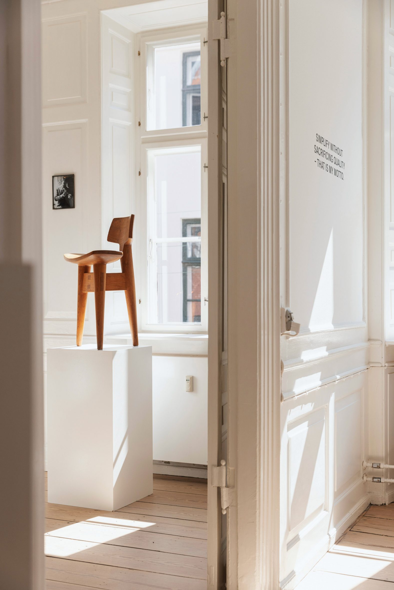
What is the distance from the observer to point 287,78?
215cm

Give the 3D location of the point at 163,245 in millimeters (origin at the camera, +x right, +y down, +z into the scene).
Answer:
(-261, -384, 4266)

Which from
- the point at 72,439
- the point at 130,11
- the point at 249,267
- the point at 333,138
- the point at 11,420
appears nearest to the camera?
the point at 11,420

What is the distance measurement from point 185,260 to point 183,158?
78cm

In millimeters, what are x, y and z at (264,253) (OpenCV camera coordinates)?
(245, -148, 1989)

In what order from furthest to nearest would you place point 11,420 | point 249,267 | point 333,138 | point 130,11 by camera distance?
point 130,11 > point 333,138 > point 249,267 > point 11,420

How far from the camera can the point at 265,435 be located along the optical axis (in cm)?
199

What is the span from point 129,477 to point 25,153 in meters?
3.18

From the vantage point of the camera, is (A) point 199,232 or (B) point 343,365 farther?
(A) point 199,232

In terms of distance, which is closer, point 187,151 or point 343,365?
point 343,365

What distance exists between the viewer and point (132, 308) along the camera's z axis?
353 cm

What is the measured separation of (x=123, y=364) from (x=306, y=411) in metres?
1.30

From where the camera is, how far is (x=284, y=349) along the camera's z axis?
213 centimetres

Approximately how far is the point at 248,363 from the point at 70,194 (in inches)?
99.7

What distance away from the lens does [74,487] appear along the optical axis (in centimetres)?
323

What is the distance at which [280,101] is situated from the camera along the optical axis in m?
2.09

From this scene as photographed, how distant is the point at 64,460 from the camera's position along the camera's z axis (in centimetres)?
325

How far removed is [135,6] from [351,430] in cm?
316

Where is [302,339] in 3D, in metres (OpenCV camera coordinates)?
(0.43, 0.19, 2.28)

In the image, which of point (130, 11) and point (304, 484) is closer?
point (304, 484)

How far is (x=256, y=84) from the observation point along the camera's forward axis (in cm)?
196

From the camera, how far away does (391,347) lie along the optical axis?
10.9 ft

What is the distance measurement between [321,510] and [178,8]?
11.1 feet
